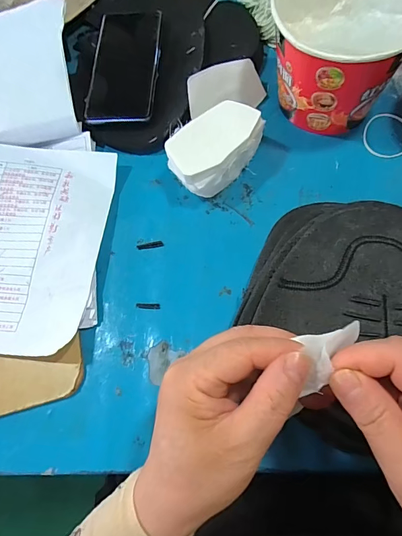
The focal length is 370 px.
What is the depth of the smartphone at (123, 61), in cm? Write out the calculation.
Opposite edges: (130, 12), (116, 123)
Physical size parallel to the image plane ≈ 12.7 cm
Size in the image = √((130 − 116)² + (123 − 12)²) = 112 px
Distance = focal length × physical size / size in the image = 370 × 12.7 / 112 = 42.0 cm
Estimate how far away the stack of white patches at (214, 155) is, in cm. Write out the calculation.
Opposite edges: (178, 179), (258, 110)
Physical size parallel to the image plane ≈ 10.4 cm
Size in the image = √((258 − 178)² + (179 − 110)²) = 106 px
Distance = focal length × physical size / size in the image = 370 × 10.4 / 106 = 36.3 cm
